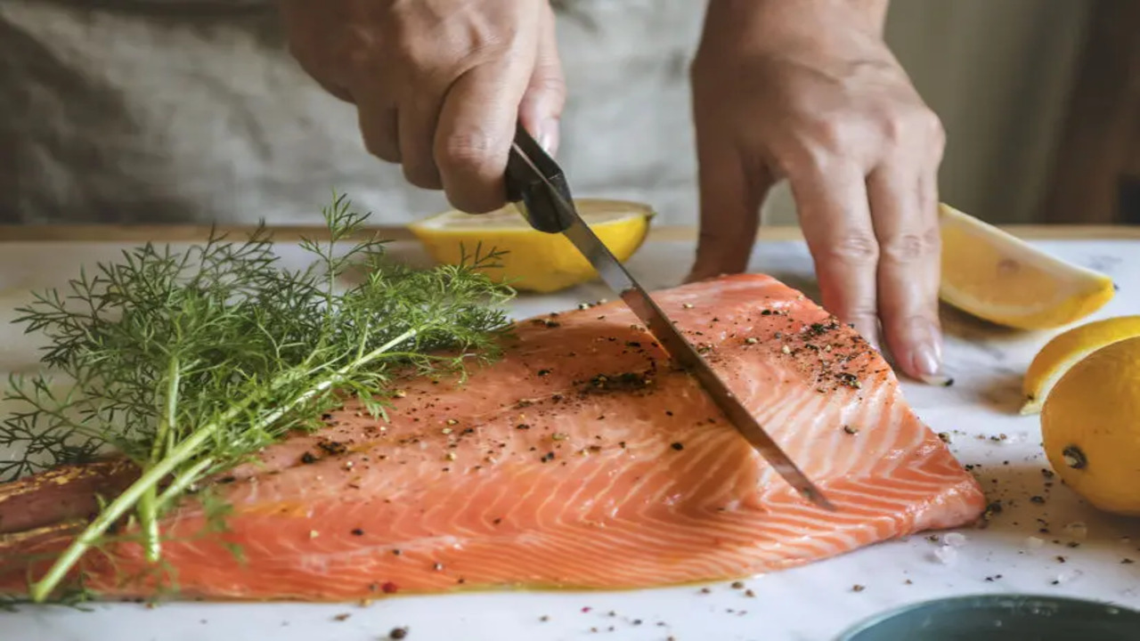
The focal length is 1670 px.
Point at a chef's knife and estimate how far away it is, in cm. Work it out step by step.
Position in the image: (565, 220)
Endpoints: (509, 155), (825, 507)
Size in pixels = √((825 − 509)² + (507 − 155)²) = 473 px
Actual size ≈ 17.1 cm
Distance from the camera = focal length × actual size ÷ size in pixels = 1670 × 17.1 ÷ 473 = 60.4 cm
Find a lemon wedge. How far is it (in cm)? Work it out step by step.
Position in the image: (533, 244)
Endpoints: (423, 244), (644, 238)
Size in pixels = √((644 − 423)² + (244 − 238)²) = 221 px
Actual size ≈ 9.7 cm
Distance from the camera = focal length × actual size ÷ size in pixels = 1670 × 9.7 ÷ 221 = 73.3 cm
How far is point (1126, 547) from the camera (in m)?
0.55
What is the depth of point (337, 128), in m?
0.88
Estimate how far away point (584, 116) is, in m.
0.92
